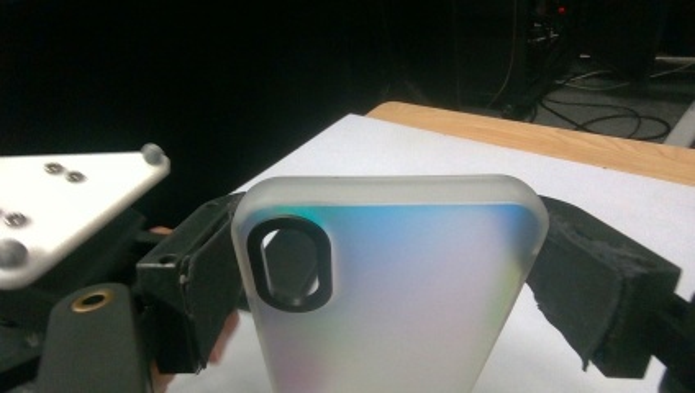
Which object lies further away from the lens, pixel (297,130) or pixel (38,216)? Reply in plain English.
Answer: Between pixel (297,130) and pixel (38,216), the more distant from the lens is pixel (297,130).
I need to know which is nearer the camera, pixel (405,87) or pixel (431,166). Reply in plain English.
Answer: The nearer to the camera, of pixel (405,87) and pixel (431,166), is pixel (431,166).
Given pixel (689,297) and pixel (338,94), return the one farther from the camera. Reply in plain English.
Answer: Of pixel (689,297) and pixel (338,94), the more distant from the viewpoint is pixel (338,94).
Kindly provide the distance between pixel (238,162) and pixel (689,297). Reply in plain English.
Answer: The actual distance between pixel (238,162) and pixel (689,297) is close to 1053 millimetres.
